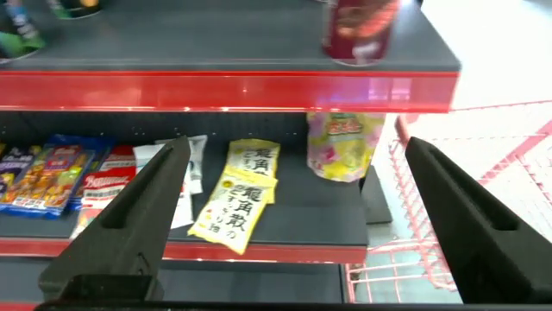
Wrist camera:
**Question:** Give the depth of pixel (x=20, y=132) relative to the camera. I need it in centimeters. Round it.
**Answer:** 79 centimeters.

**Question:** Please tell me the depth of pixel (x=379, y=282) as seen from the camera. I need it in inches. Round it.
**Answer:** 40 inches.

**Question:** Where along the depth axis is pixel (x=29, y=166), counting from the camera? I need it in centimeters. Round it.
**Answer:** 71 centimeters.

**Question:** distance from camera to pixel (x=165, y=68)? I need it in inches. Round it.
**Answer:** 11 inches.

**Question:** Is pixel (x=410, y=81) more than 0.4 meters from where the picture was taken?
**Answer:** Nope.

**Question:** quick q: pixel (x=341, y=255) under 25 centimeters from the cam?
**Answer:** Nope.

